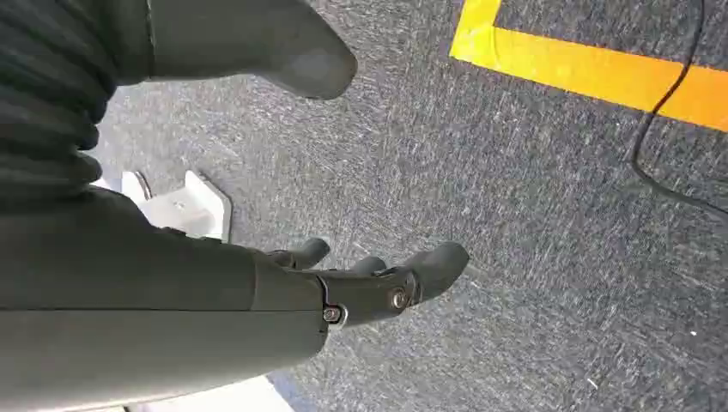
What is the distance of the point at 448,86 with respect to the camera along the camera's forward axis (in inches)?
24.74

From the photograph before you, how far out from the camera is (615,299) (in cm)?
53.3

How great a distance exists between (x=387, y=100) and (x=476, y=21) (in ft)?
0.686

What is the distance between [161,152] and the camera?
1.492 m

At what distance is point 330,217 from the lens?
908mm

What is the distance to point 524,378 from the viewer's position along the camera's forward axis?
65.1 cm

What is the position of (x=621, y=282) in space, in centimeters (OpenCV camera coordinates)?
(36.5, 10.5, 52.2)

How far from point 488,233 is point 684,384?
1.069 feet

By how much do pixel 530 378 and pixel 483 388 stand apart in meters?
0.103

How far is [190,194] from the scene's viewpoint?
128.2 cm

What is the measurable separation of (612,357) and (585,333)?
0.047m

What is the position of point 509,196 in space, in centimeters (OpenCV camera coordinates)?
(23.7, -1.9, 60.5)

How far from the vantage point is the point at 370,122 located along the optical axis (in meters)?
0.759

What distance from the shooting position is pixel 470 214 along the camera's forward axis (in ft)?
2.161

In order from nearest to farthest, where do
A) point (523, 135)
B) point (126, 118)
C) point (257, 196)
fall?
point (523, 135) → point (257, 196) → point (126, 118)

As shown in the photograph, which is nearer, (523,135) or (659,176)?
(659,176)

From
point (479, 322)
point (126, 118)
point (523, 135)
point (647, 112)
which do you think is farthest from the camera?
point (126, 118)

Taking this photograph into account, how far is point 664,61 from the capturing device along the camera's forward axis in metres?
0.442

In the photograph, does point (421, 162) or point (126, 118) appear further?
point (126, 118)

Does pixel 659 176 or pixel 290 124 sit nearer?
pixel 659 176

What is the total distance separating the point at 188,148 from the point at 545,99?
1192 mm

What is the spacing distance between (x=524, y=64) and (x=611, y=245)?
0.951ft

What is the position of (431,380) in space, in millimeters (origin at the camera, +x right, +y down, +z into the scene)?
(143, 369, 793)
